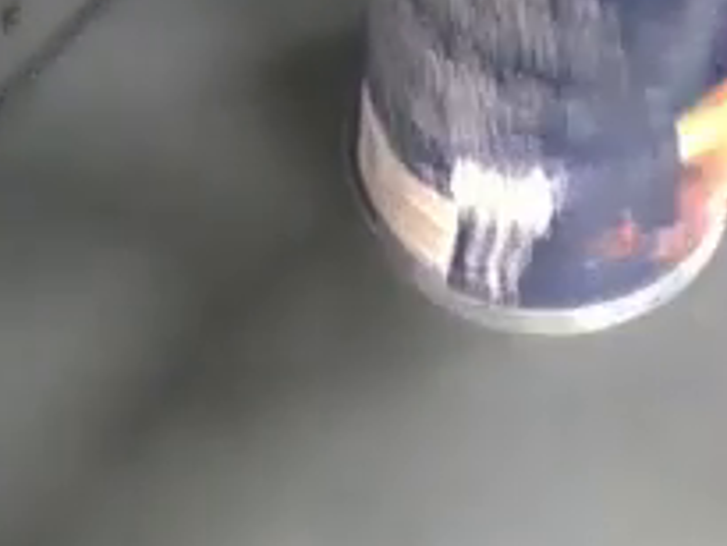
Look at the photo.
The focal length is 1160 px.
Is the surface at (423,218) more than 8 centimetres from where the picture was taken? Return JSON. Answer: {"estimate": true}
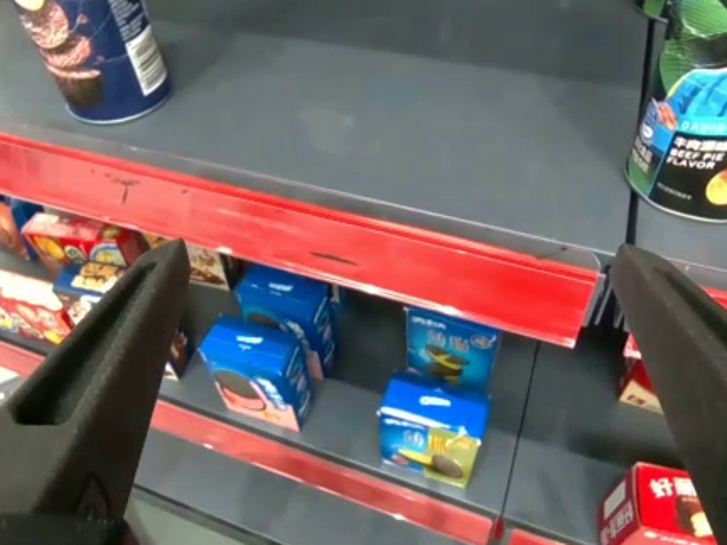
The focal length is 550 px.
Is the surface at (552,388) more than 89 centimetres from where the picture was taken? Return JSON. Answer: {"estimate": false}
